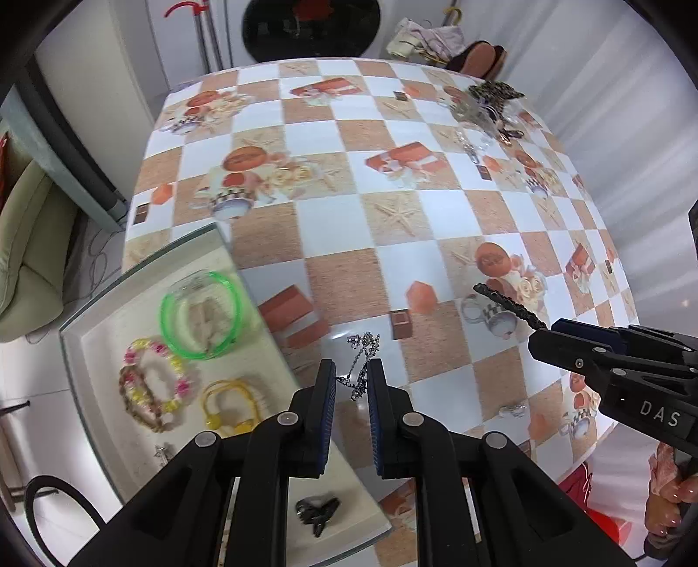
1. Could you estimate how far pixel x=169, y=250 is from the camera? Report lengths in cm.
19
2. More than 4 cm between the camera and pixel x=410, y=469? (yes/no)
yes
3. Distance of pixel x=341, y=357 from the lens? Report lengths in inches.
9
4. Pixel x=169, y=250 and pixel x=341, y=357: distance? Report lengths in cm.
18
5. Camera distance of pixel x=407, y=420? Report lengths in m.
0.08
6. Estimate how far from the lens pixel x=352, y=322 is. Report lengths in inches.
9
